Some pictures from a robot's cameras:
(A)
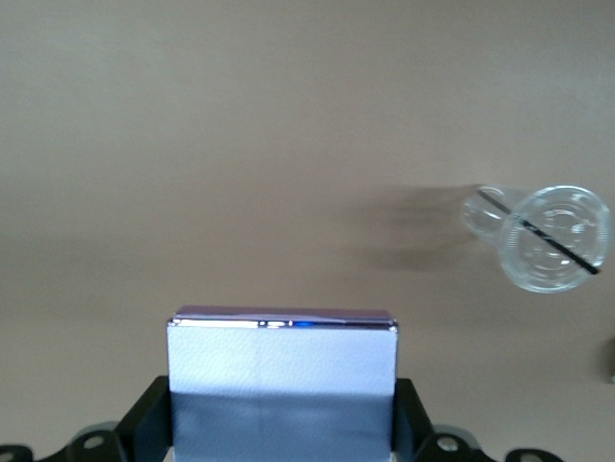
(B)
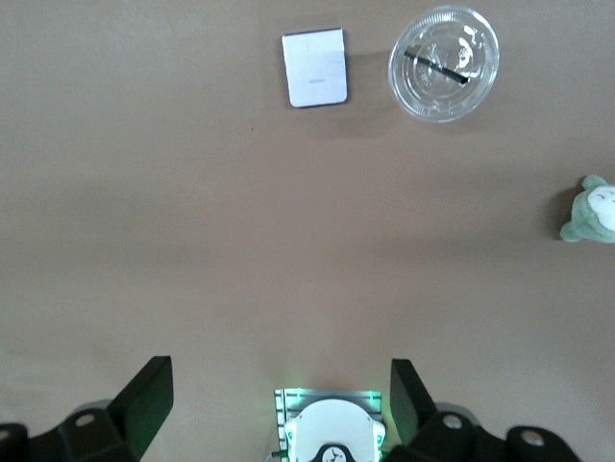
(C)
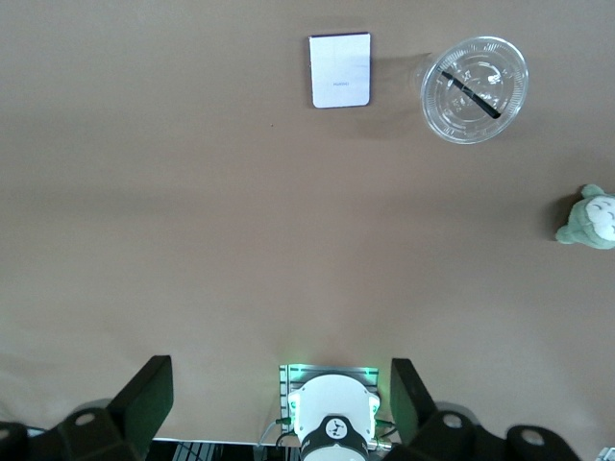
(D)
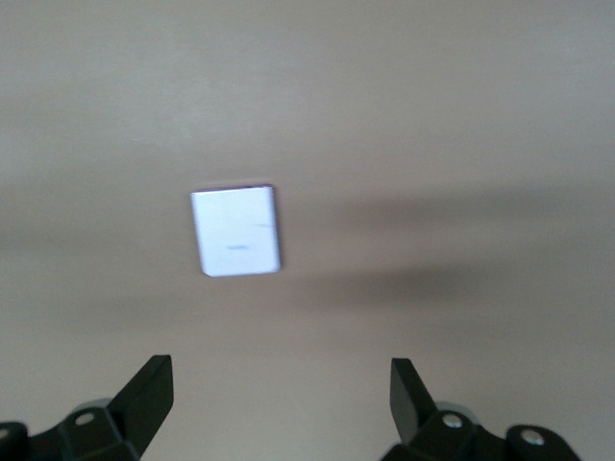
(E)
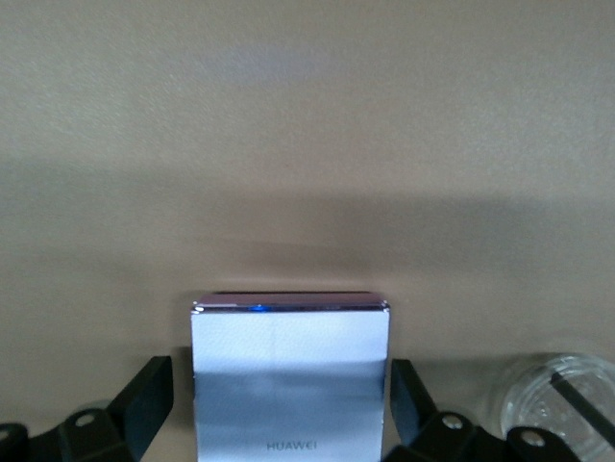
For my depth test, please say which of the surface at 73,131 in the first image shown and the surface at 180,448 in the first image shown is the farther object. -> the surface at 73,131 in the first image shown
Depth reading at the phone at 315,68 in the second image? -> 0.467 m
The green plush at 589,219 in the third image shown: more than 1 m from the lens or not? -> no
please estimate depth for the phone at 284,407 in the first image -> 0.142 m
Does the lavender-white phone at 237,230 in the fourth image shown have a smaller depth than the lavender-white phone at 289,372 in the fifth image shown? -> no
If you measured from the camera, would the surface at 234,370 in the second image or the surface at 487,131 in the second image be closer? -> the surface at 487,131 in the second image
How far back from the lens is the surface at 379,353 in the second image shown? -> 0.644 m
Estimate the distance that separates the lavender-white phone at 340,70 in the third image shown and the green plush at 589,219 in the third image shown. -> 0.394 m
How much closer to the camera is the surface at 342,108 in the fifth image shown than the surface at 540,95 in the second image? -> 0.332 m
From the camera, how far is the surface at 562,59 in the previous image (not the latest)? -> 0.323 m
